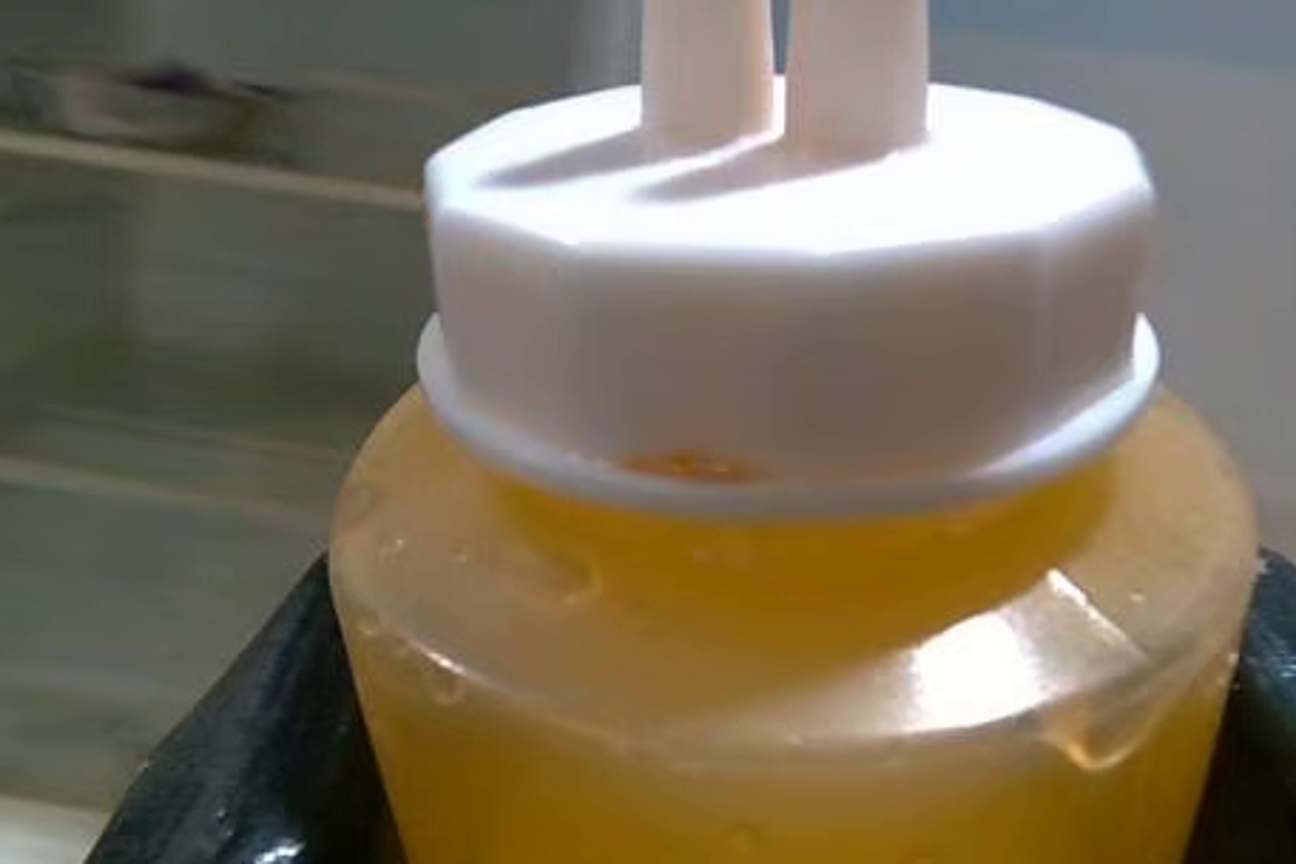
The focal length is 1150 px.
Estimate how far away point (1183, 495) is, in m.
0.068
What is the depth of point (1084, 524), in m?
0.063
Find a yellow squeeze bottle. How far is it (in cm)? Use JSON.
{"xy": [925, 549], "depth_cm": 5.9}
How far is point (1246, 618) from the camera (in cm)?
6.7
